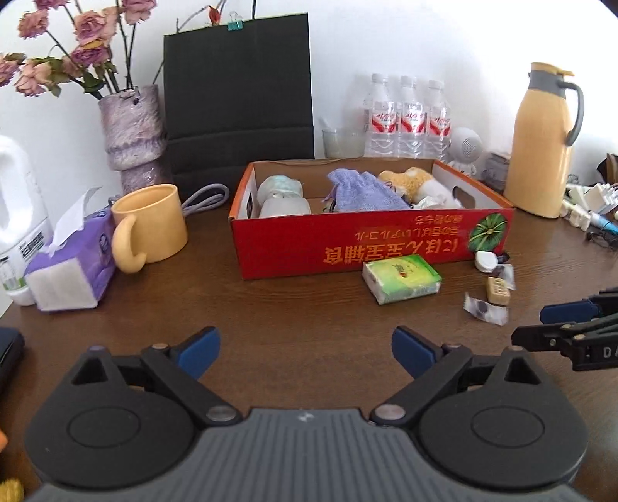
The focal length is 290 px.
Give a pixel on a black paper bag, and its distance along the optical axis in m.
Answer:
[237,96], 0.411 m

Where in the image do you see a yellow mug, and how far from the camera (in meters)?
(151, 224), 0.314 meters

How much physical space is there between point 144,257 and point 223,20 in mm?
460

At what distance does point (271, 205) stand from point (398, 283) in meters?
0.190

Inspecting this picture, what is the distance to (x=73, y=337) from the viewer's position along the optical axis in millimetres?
221

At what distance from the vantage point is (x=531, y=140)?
0.393 metres

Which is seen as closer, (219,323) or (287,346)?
(287,346)

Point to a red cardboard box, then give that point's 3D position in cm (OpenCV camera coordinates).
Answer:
[370, 247], at (6.5, -1.1, 29.1)

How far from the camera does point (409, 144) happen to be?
527 millimetres

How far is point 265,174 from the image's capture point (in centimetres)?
46.3

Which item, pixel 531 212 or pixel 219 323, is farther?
pixel 531 212

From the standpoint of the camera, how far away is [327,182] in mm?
479

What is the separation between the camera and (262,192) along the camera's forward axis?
1.317ft

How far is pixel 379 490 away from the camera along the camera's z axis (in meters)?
0.037

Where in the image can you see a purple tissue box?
(73, 270)

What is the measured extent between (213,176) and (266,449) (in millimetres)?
491

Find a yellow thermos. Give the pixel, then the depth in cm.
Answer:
(541,142), 37.7 cm

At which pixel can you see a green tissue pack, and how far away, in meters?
(401, 278), 0.263 meters

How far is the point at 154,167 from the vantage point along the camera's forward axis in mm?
479

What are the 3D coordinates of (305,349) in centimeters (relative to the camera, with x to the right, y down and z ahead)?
(-0.1, 7.2, 22.3)

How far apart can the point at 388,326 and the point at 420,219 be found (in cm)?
11.5

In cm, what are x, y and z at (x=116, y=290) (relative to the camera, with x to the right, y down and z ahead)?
(-22.6, 3.8, 28.8)

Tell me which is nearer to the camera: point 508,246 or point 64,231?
point 64,231
